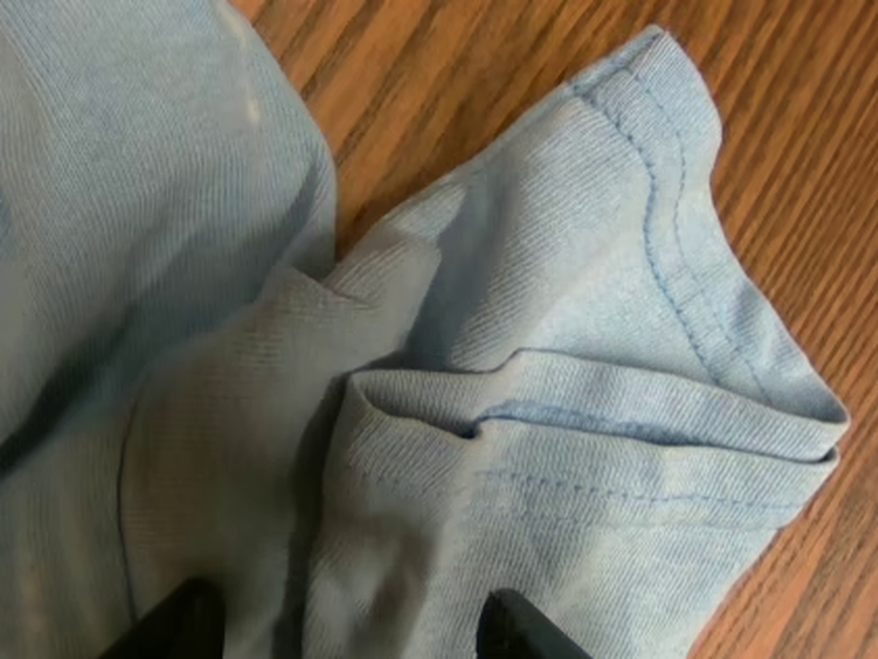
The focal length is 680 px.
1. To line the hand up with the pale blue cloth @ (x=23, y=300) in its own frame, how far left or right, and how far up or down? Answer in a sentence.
The sideways and vertical offset from the gripper's axis to the pale blue cloth @ (x=23, y=300) is 1.7 in left and 1.6 in up.
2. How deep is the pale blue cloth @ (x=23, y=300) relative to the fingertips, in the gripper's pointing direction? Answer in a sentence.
Along the gripper's pointing direction, the pale blue cloth @ (x=23, y=300) lies ahead of the fingertips by 0.6 in.
